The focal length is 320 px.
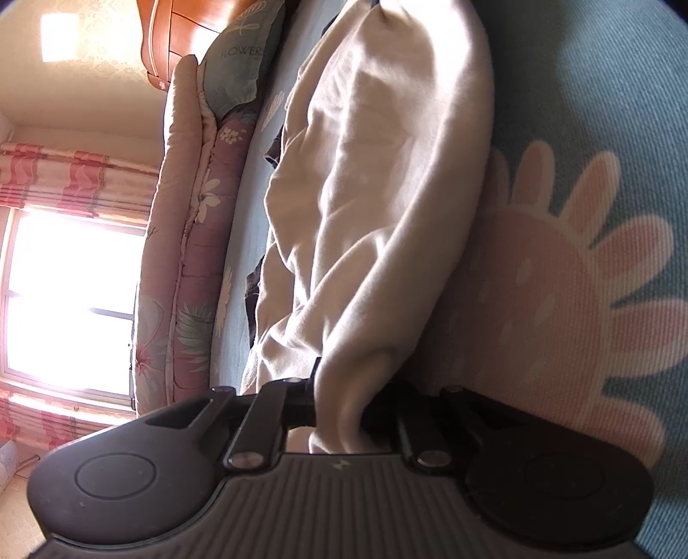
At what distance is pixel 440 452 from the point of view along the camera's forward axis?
6.3cm

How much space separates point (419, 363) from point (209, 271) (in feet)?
2.50

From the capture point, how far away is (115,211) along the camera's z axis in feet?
6.14

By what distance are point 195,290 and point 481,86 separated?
32.29 inches

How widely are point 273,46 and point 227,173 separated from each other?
0.41 m

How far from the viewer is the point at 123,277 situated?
2.10 meters

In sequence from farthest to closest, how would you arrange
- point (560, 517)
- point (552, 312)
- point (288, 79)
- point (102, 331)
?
1. point (102, 331)
2. point (288, 79)
3. point (552, 312)
4. point (560, 517)

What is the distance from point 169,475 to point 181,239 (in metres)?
0.86

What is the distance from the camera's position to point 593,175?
0.228ft

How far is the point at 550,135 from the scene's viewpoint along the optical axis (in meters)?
0.08

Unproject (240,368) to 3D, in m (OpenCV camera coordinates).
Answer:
(-0.142, 0.110, 0.423)

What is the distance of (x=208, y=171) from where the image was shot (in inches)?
31.34

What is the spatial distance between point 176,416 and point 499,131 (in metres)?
0.14

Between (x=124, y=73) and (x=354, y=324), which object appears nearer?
(x=354, y=324)

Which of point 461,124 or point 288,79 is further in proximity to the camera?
point 288,79

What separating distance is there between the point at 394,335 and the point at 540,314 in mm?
46

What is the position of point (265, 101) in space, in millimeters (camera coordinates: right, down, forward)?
(-186, -447, 666)

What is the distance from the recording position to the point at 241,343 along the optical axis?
436 mm

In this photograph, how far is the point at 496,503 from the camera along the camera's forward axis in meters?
0.04

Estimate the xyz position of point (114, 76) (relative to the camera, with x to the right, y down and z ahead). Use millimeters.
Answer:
(-1314, -1221, 1187)

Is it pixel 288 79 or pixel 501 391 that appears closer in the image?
pixel 501 391

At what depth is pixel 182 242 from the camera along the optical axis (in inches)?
31.43

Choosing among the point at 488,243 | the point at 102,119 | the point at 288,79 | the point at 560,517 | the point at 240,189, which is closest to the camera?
the point at 560,517
